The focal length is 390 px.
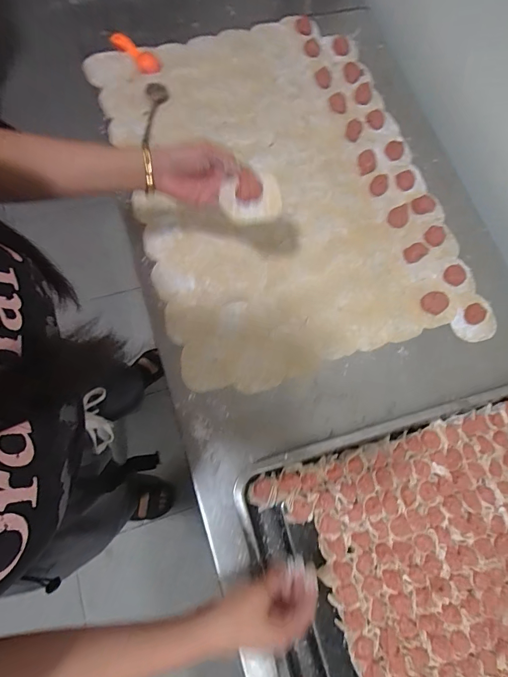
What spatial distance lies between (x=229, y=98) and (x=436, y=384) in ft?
2.079

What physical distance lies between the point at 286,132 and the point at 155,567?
1199mm

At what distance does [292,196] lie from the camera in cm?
68.0

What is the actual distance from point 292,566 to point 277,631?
0.239ft

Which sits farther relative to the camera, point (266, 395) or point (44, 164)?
point (266, 395)

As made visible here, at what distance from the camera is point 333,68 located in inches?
30.32

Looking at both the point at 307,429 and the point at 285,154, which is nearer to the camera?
the point at 307,429

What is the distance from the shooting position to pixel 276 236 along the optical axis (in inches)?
25.78

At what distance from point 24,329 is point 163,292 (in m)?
0.353

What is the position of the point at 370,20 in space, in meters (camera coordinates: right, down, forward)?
(0.233, -0.638, 0.778)

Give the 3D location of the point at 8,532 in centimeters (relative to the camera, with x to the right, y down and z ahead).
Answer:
(-13.3, 10.5, 21.0)

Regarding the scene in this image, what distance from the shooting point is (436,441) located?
0.539 m

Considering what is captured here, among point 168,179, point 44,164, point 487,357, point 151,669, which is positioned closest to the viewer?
point 151,669

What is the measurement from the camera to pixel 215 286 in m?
0.611

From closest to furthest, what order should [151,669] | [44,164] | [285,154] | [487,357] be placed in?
1. [151,669]
2. [44,164]
3. [487,357]
4. [285,154]

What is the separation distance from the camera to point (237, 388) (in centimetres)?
57.0

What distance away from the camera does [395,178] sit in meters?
0.688

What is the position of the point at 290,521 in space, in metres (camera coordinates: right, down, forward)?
(0.047, 0.235, 0.497)

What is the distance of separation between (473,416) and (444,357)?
9.6 centimetres

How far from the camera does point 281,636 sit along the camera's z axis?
1.216ft

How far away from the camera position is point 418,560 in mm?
495

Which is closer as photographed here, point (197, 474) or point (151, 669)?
point (151, 669)

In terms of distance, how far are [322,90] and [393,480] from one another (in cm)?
71.4
